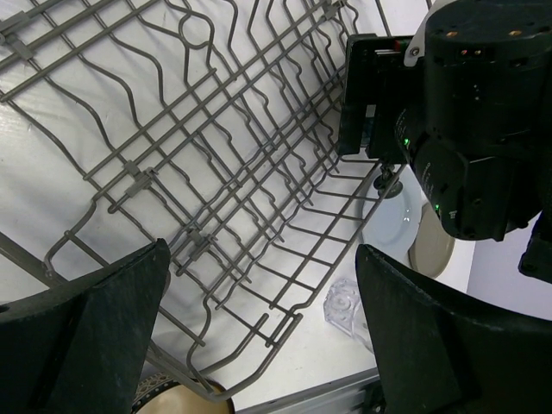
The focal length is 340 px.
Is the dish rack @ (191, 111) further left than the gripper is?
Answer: yep
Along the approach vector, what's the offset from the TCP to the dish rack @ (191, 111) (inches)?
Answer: Approximately 7.1 inches.
